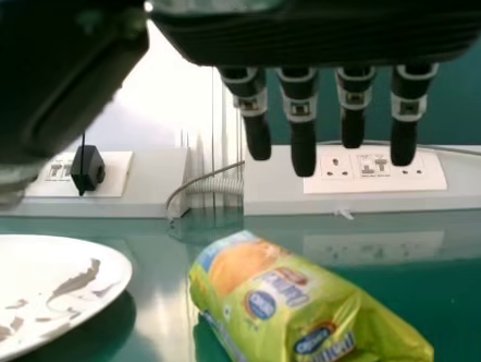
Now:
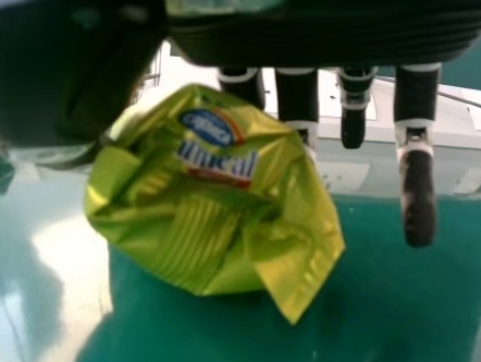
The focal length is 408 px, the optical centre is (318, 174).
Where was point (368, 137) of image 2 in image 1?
[441, 207]
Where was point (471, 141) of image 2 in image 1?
out of view
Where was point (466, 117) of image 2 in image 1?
out of view
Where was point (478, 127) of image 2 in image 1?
out of view
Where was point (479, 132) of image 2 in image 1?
out of view
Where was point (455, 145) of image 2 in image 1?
out of view
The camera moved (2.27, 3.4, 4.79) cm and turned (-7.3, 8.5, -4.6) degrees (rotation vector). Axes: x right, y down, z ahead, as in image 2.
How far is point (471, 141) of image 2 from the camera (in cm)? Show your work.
Same point in image 1: out of view, so can't triangulate
Depth ≈ 59.7 cm
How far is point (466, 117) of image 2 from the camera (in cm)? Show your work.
Same point in image 1: out of view, so can't triangulate
Depth ≈ 61.0 cm
